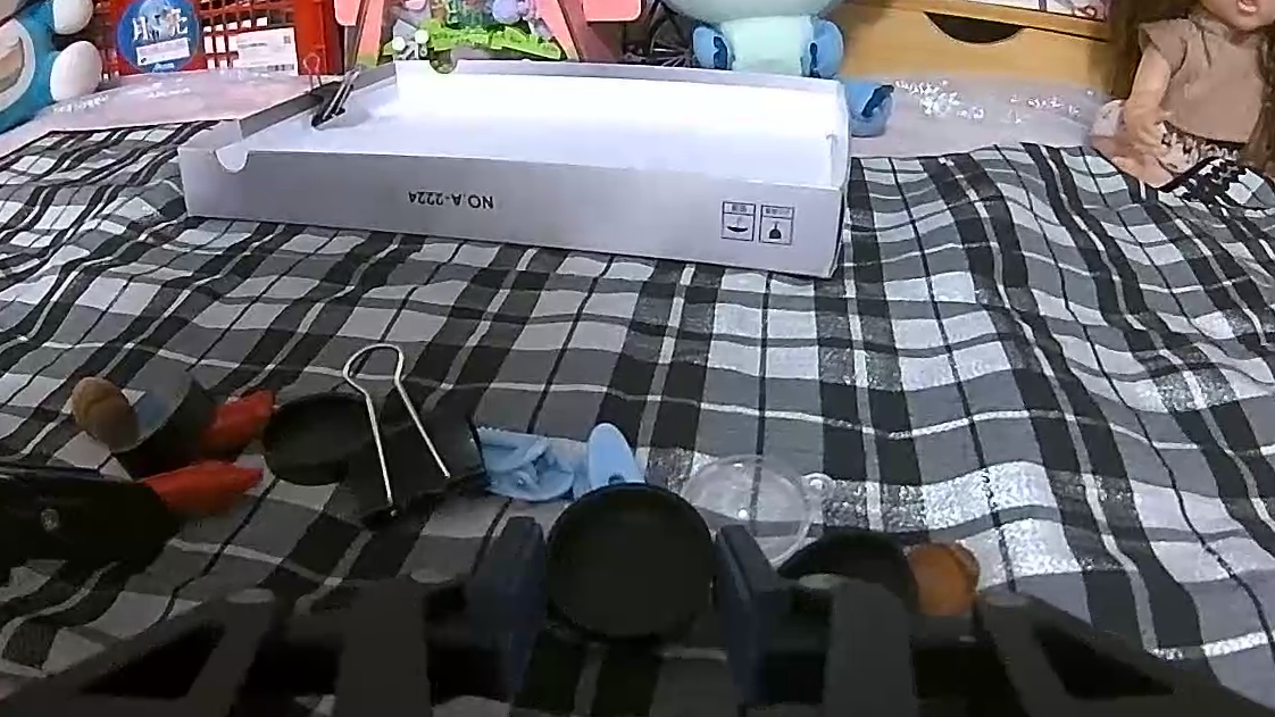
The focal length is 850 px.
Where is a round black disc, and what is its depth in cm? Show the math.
Position in the image: (626, 553)
Endpoints: (629, 483), (629, 640)
Size in the image = 640 - 483 = 157 px
Actual size ≈ 2.8 cm
Depth = focal length · actual size / size in the image = 850 · 2.8 / 157 = 15.2 cm
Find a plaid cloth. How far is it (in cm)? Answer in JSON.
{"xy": [1239, 430], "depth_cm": 21.6}
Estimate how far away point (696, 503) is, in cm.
20.1
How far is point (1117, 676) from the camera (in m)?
0.068
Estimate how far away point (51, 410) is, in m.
0.228
